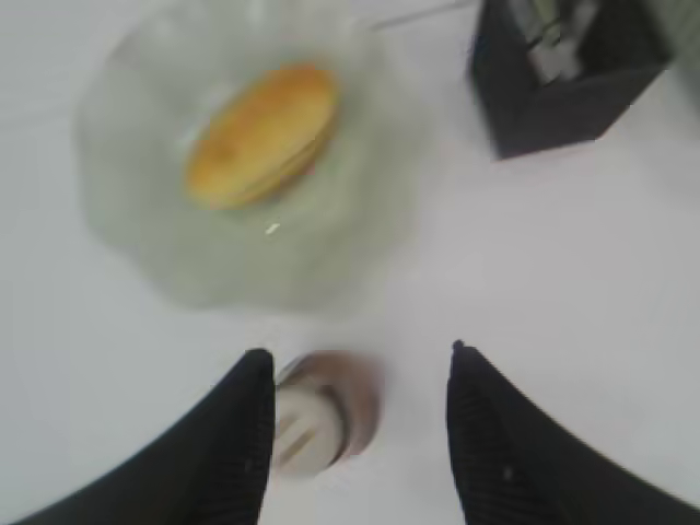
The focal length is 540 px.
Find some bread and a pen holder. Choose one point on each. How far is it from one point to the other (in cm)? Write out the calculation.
Bread: pixel (270, 133), depth ≈ 29.5 cm
Pen holder: pixel (533, 117), depth ≈ 30.2 cm
Offset in the image plane ≈ 14.6 cm
Depth offset = 30.2 - 29.5 = 0.7 cm
Straight-line distance = √(offset in the image plane² + depth offset²) = √(14.6² + 0.7²) = 14.6 cm
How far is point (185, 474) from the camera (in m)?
0.072
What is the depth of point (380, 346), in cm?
34.7
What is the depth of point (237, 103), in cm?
30.4
